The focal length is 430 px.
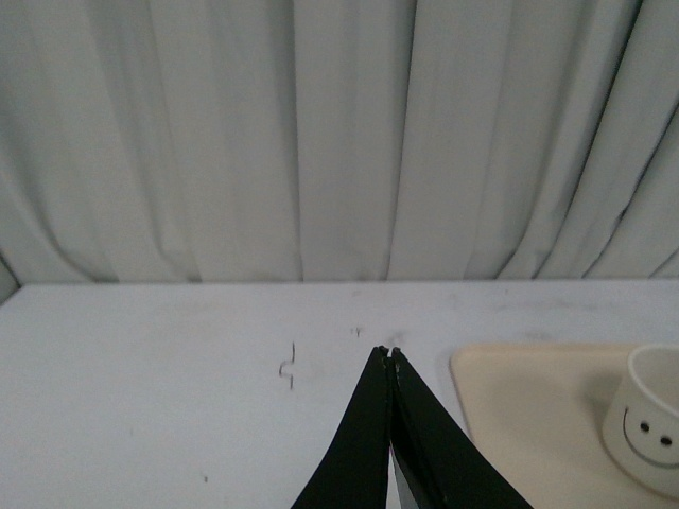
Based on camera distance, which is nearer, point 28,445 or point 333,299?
point 28,445

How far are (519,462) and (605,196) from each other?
33.9 centimetres

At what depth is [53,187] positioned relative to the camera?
0.51 m

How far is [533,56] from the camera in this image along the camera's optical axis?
0.43m

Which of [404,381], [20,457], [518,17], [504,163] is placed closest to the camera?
[404,381]

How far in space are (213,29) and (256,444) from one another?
0.39m

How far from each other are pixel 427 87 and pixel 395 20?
2.78 inches

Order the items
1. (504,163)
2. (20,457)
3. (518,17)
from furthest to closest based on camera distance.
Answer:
(504,163)
(518,17)
(20,457)

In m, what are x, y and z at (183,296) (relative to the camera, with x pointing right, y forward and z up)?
(-0.215, 0.582, -0.049)

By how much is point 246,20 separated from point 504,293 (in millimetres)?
460

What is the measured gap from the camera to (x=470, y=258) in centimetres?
58.2

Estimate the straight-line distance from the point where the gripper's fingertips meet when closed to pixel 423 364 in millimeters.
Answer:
385

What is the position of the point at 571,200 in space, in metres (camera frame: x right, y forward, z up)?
(0.292, 0.529, 0.075)

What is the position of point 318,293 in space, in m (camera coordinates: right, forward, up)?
(-0.028, 0.586, -0.045)

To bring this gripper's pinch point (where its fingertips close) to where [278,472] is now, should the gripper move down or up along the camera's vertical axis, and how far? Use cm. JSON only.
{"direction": "down", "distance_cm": 15.6}

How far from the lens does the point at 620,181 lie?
498 millimetres

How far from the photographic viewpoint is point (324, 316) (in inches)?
21.27

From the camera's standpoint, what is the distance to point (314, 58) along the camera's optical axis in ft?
1.37

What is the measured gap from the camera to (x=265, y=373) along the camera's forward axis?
0.45m

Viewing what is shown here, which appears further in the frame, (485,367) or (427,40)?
(485,367)

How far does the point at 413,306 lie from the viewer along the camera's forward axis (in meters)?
0.56

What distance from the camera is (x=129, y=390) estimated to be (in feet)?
1.42

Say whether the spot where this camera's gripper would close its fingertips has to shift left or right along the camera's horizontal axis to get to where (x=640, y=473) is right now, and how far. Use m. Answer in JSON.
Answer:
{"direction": "right", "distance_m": 0.227}

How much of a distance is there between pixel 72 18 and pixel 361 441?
491mm

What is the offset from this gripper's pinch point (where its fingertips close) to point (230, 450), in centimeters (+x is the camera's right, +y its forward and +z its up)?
(-10.4, 27.0, -14.6)

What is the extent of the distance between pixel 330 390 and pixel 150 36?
40.0 cm

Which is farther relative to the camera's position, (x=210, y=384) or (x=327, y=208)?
(x=327, y=208)
